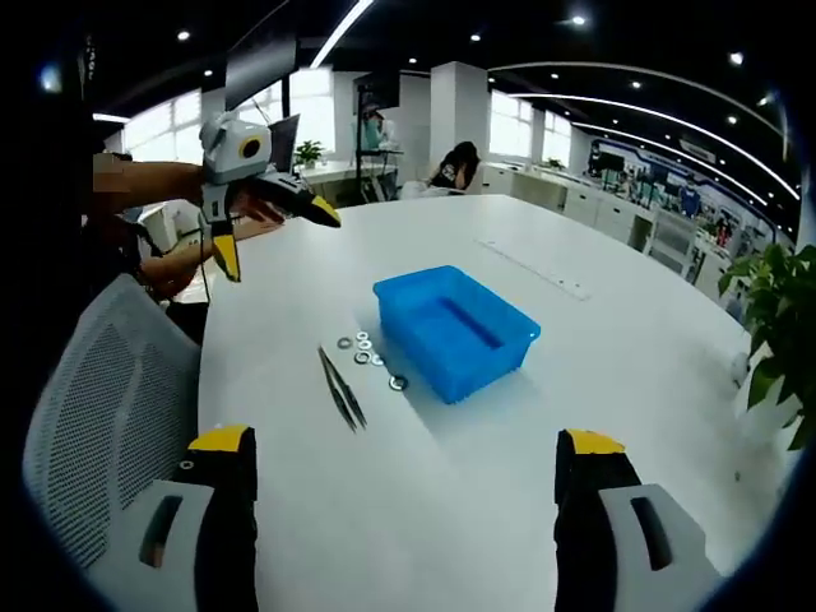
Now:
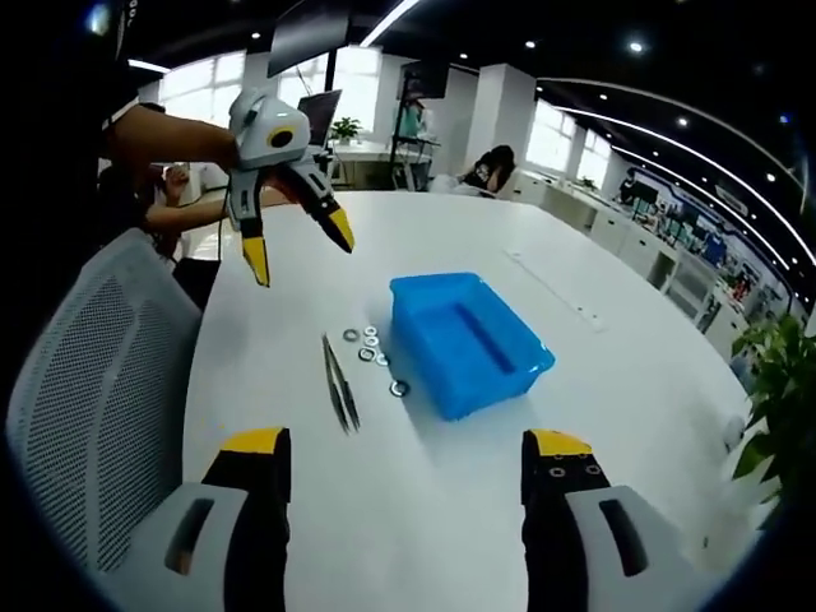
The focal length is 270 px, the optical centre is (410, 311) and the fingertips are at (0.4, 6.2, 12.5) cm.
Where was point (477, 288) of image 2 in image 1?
[458, 279]
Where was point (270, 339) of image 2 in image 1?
[267, 357]
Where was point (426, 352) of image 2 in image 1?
[417, 344]
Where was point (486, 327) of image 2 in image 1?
[472, 313]
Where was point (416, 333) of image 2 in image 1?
[405, 328]
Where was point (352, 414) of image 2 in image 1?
[357, 413]
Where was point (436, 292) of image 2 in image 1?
[419, 289]
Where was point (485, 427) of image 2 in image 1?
[485, 404]
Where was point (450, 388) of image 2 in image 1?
[446, 372]
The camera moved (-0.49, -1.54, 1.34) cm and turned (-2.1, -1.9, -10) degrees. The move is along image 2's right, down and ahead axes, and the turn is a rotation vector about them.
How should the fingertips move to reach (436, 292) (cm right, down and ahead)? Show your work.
Match in image 1: (419, 289)
Lens distortion: too large to triangulate
Depth ≈ 34.1 cm
Right of the camera = (x - centre x) · depth / focal length = (436 - 410) · 34.1 / 270 = 3.3 cm
Down from the camera = (y - centre y) · depth / focal length = (292 - 311) · 34.1 / 270 = -2.4 cm
From the fingertips = (right, down, depth) - fingertips = (3.3, -2.4, 34.1) - (0.4, 6.2, 12.5) = (2.9, -8.6, 21.6) cm
Is that point where the fingertips would close? no
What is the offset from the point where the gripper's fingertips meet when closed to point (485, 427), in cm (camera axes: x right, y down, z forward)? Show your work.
Match in image 1: (485, 404)
Lens distortion: too large to triangulate
Depth ≈ 23.0 cm
Right of the camera ≈ 7.0 cm
Down from the camera ≈ 10.9 cm
From the fingertips = (right, down, depth) - fingertips = (7.0, 10.9, 23.0) - (0.4, 6.2, 12.5) = (6.6, 4.7, 10.5) cm
Is that point where the fingertips would close? no
